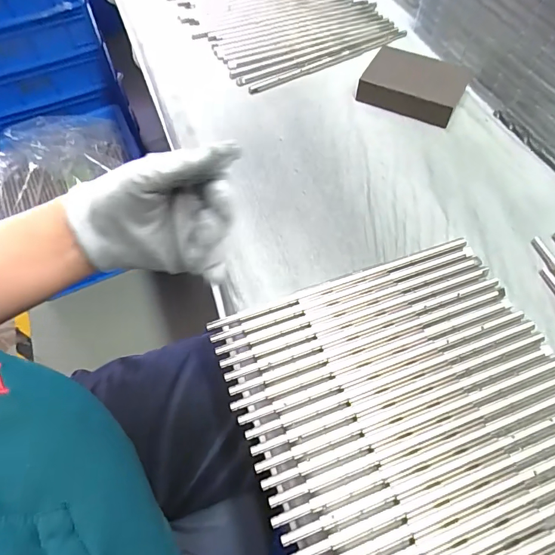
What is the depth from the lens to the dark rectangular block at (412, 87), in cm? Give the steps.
Opposite edges: (365, 69), (460, 99)
Physical size across the line of sight ≈ 10.3 cm
Size in the image = √((460 - 365)² + (99 - 69)²) = 100 px
Focal length ≈ 420 px
Depth = focal length × physical size / size in the image = 420 × 10.3 / 100 = 43.3 cm
